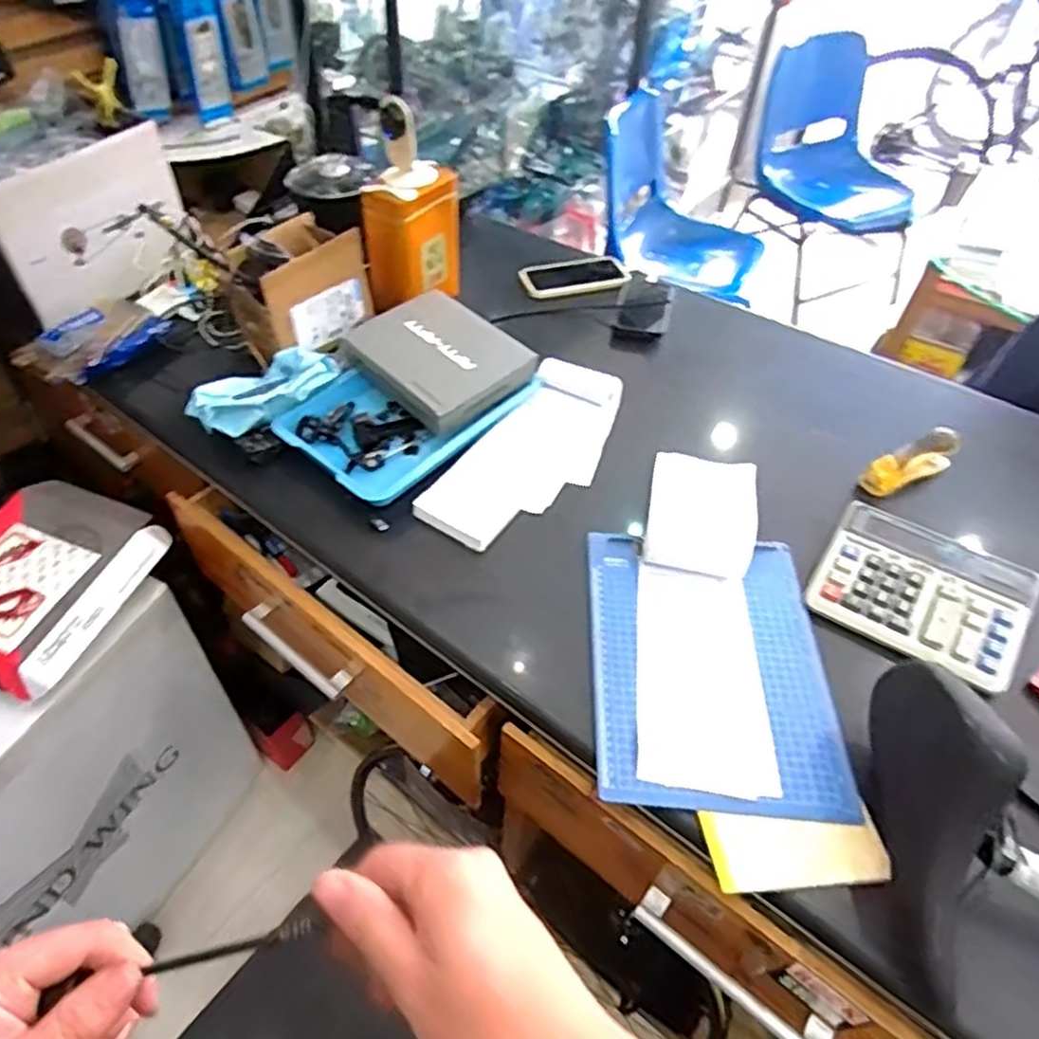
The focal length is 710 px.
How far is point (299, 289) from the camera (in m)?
1.017
